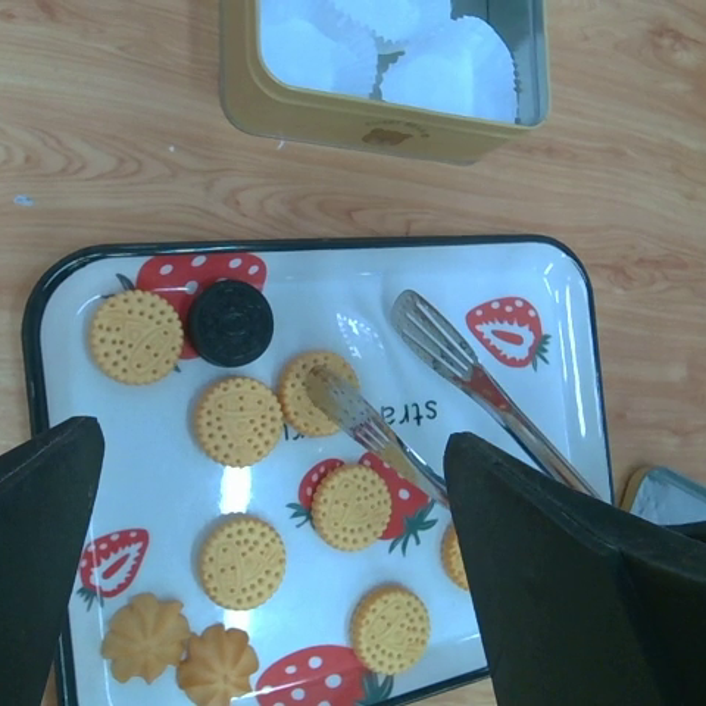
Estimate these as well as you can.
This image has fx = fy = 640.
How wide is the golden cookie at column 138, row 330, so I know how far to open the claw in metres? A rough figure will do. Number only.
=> 0.05
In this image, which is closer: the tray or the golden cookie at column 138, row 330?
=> golden cookie
